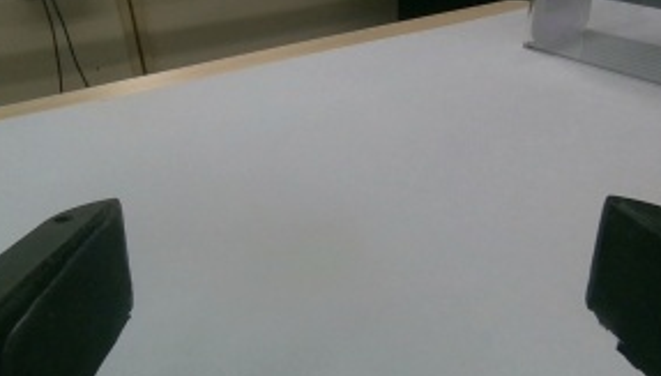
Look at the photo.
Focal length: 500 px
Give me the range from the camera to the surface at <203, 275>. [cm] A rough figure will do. 22 cm
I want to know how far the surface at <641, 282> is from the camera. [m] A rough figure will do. 0.08 m
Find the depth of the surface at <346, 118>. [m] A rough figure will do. 0.35 m
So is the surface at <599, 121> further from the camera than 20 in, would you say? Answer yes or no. no
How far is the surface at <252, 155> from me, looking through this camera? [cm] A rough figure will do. 31 cm
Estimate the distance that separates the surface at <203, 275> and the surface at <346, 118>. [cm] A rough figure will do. 17 cm
